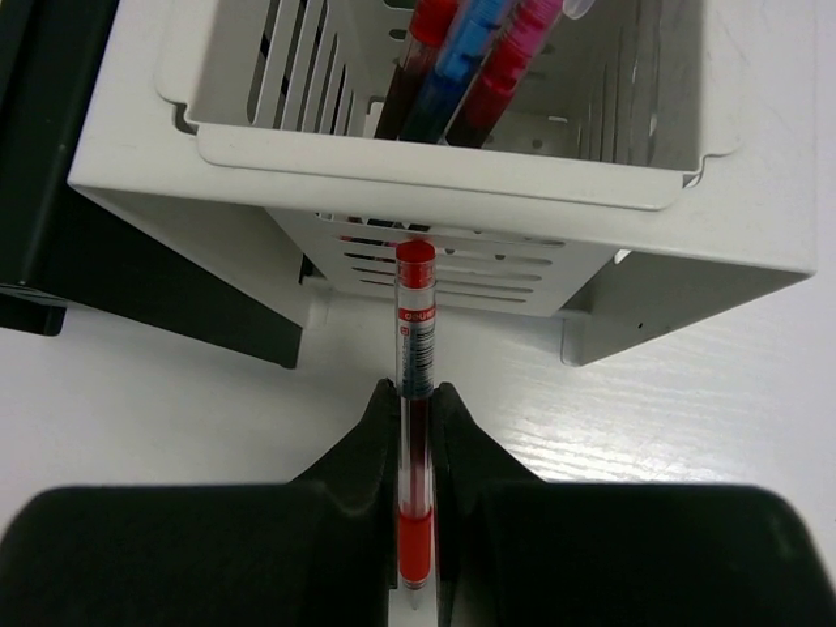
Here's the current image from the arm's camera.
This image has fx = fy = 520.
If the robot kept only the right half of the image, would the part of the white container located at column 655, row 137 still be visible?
yes
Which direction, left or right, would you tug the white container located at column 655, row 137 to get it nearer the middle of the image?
left
